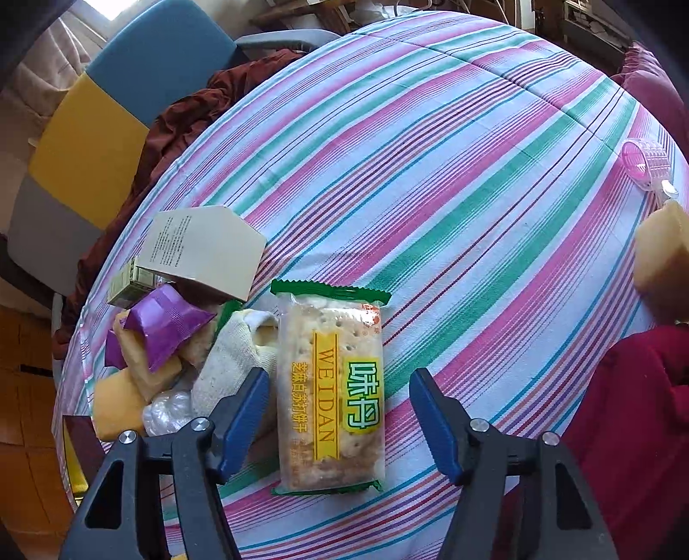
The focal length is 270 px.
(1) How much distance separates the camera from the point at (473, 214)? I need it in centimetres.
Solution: 14.1 cm
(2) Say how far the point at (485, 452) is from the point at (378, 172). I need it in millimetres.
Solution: 178 mm
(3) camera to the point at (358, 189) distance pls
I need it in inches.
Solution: 6.9 in
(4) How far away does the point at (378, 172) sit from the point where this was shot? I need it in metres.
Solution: 0.173 m
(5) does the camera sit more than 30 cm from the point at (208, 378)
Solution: No
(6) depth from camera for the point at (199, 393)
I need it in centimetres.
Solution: 12.9 cm
